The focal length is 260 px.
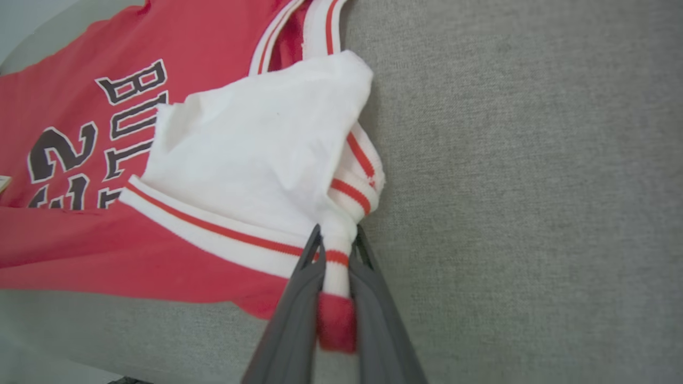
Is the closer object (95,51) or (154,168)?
(154,168)

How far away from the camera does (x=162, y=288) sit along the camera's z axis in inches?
5.38

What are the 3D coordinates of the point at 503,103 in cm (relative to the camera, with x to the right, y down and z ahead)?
(7.4, -4.0, 11.8)

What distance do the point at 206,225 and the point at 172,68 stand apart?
12.8 centimetres

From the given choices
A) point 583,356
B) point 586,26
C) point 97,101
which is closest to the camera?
point 583,356

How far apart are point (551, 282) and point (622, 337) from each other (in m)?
0.03

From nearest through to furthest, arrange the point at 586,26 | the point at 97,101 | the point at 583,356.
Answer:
the point at 583,356 < the point at 586,26 < the point at 97,101

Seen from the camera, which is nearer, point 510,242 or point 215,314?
point 510,242

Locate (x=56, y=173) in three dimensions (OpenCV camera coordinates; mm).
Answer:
(-216, -14, 190)

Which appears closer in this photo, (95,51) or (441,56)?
(441,56)

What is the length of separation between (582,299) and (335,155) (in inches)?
4.19

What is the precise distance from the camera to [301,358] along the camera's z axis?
54mm

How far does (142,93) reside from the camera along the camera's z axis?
0.590ft

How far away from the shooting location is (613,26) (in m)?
0.11

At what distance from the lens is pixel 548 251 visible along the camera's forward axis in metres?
0.10

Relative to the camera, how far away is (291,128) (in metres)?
0.11

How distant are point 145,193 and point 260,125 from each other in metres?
0.07

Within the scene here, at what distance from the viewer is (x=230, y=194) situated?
0.387 ft

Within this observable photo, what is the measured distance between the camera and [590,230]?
3.81 inches

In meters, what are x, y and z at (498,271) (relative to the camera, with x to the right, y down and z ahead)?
(0.063, 0.032, 0.104)

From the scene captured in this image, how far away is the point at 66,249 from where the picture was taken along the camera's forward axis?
15.8 centimetres

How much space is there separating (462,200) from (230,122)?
11.4 cm

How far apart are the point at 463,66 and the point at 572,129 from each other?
0.180ft
